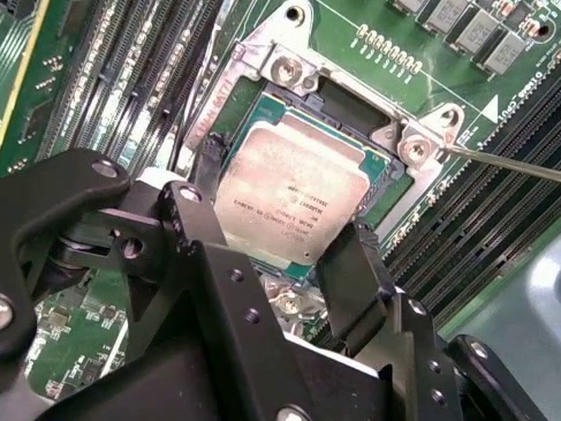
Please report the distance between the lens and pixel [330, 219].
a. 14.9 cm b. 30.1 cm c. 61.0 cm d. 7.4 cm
a
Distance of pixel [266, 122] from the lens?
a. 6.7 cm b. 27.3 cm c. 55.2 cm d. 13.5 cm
d
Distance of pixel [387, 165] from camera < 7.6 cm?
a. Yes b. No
b
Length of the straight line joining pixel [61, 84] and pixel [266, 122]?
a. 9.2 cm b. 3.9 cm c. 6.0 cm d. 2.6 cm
c
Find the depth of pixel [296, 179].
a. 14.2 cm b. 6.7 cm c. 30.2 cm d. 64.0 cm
a
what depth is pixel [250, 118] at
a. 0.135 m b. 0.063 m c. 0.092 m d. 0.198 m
a
